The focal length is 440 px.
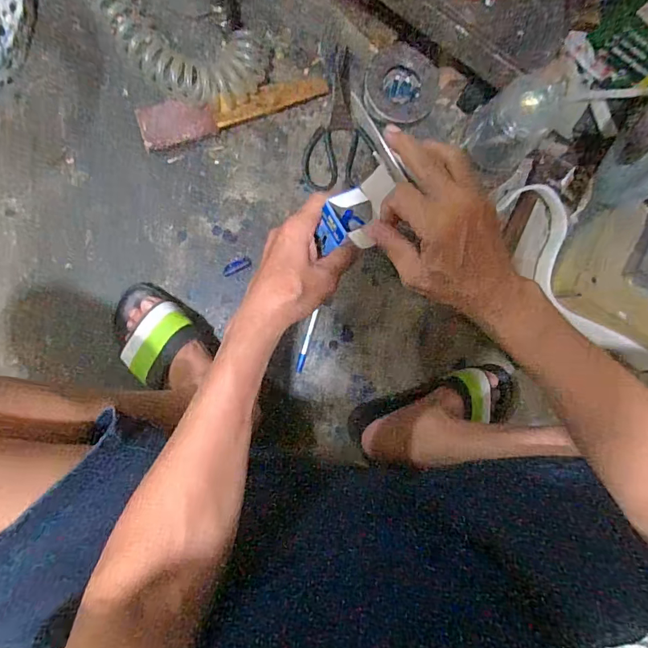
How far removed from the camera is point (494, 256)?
0.322 m

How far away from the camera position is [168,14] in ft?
2.005

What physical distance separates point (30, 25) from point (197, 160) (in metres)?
0.281

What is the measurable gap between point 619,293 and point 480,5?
1.353 feet

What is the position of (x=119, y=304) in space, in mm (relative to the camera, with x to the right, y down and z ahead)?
(-280, -26, 603)

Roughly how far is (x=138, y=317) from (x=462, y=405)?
1.448ft

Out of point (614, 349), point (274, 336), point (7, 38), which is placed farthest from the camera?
point (614, 349)

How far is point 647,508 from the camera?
0.289 m

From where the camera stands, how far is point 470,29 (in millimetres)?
505

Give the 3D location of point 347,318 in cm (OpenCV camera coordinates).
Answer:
(3.4, -0.9, 65.2)

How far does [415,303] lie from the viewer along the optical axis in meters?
0.657

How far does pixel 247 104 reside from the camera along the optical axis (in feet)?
2.035

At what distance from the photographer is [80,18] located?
60.5cm

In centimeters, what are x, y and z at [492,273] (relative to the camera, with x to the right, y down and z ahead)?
(12.4, -3.7, 32.3)

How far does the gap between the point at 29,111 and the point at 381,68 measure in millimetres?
499

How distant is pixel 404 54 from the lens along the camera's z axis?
64.1 cm

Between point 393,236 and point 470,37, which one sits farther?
point 470,37

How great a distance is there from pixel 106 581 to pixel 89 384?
39.1 cm

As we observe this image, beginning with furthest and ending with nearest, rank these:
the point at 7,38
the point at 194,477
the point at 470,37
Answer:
1. the point at 7,38
2. the point at 470,37
3. the point at 194,477

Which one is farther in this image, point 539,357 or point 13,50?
point 13,50

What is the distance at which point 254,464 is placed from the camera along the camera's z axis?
1.785 feet

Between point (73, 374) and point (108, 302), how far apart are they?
10.8cm

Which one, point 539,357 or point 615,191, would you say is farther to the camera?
point 615,191
